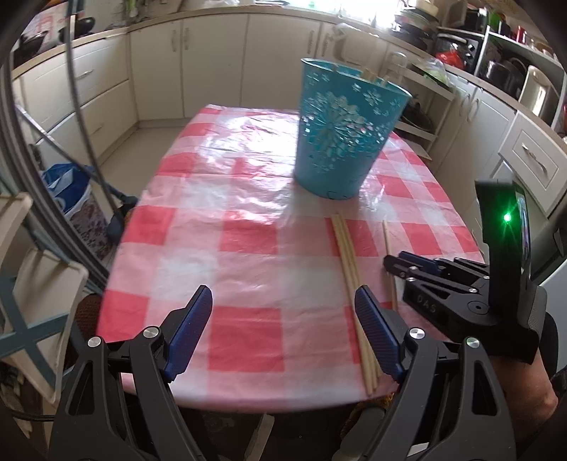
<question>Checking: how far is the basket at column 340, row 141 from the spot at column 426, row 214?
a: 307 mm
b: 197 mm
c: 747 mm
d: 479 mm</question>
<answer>b</answer>
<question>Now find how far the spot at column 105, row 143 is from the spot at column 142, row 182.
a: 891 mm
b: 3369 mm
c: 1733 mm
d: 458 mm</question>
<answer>d</answer>
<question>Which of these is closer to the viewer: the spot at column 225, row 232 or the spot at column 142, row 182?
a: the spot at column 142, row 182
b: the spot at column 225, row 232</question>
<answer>b</answer>
